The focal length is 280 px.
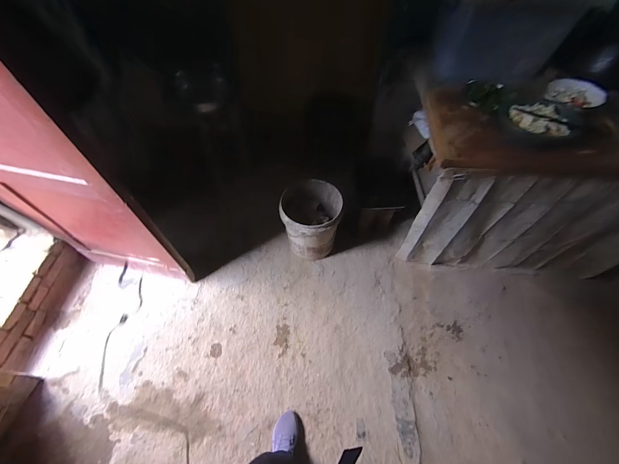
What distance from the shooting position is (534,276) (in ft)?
4.94

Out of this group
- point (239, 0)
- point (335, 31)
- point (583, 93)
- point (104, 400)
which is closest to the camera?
point (583, 93)

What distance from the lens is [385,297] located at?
1.43 m

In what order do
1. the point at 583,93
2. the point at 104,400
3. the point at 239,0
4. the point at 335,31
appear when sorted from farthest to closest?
the point at 335,31, the point at 239,0, the point at 104,400, the point at 583,93

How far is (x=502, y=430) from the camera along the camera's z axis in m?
1.13

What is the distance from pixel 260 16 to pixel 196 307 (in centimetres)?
158.8

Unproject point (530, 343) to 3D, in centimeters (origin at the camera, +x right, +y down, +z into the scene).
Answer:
(105.0, 53.0, 133.2)

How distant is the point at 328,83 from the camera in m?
1.92

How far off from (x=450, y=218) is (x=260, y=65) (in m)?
1.37

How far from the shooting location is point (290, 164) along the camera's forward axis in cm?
192.1

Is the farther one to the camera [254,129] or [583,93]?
[254,129]

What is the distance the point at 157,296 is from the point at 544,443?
179.7 centimetres

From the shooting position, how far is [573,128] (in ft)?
2.86

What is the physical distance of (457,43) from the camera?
1081mm

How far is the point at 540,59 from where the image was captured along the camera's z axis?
114.0 cm

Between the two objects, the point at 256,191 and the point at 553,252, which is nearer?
the point at 553,252

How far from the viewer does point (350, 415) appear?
1146mm

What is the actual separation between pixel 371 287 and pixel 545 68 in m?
1.20

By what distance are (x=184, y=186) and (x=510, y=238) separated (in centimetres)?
166.5

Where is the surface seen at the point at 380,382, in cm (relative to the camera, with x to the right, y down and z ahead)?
(30.7, 65.1, 121.4)

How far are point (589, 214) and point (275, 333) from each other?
1371mm

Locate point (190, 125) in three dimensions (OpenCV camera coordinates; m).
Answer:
(-0.639, -0.572, 1.509)

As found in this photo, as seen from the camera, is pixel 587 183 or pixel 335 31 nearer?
pixel 587 183
